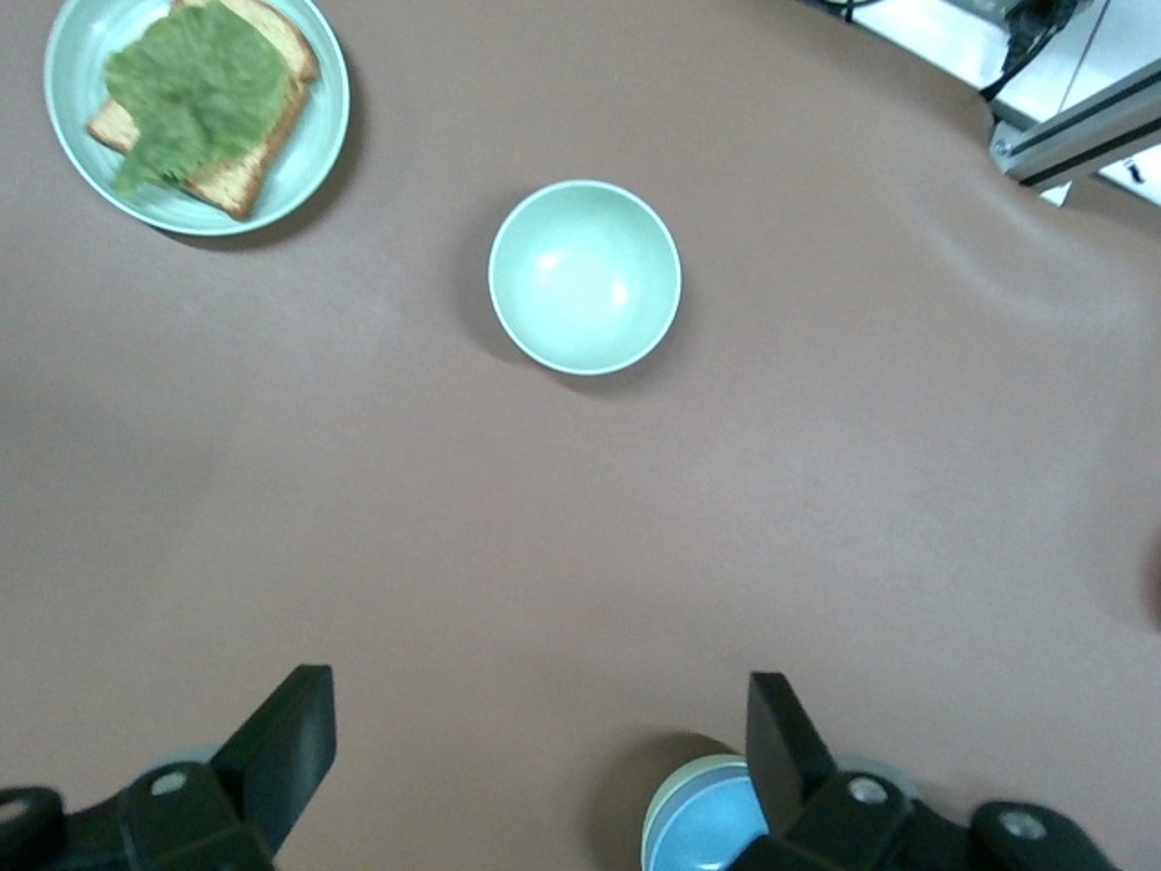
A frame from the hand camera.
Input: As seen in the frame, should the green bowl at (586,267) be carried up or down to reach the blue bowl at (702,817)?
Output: down
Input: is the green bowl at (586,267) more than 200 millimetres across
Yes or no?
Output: no
